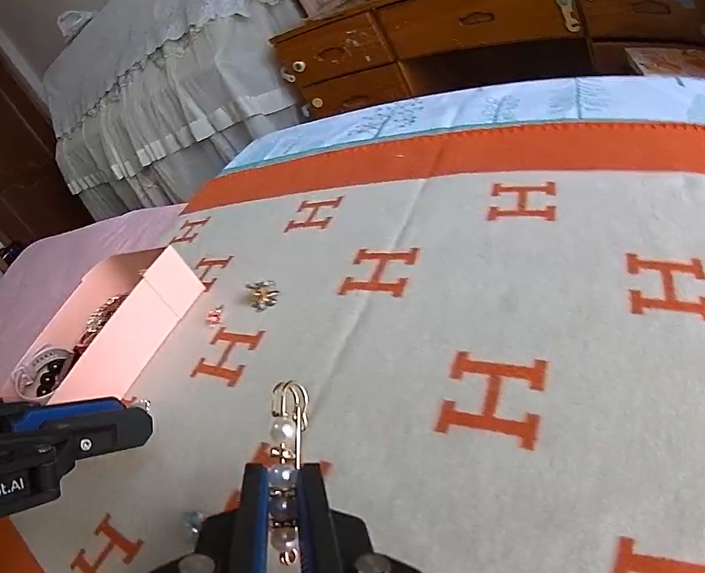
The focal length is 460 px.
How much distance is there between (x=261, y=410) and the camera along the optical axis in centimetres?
23.6

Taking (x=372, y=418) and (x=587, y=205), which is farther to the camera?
(x=587, y=205)

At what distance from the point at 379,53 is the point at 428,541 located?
118.1 cm

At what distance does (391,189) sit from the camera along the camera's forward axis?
35.7 centimetres

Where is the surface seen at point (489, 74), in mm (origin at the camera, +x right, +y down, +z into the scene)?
(373, -561, 1072)

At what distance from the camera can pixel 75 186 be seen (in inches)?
81.20

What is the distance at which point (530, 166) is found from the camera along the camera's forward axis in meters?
0.308

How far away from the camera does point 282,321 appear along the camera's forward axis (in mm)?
286

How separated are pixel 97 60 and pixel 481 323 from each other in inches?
79.94

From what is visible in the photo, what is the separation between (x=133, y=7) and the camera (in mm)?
1355

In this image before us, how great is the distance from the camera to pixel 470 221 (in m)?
0.287

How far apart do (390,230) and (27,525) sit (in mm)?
340

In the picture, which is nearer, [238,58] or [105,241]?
[105,241]

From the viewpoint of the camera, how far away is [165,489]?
21.7 centimetres

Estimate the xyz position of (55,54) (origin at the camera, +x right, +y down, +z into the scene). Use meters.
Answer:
(-1.789, -1.601, 2.207)

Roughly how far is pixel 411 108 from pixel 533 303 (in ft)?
1.106

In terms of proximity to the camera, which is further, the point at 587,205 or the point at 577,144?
the point at 577,144

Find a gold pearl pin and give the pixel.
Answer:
(285, 441)
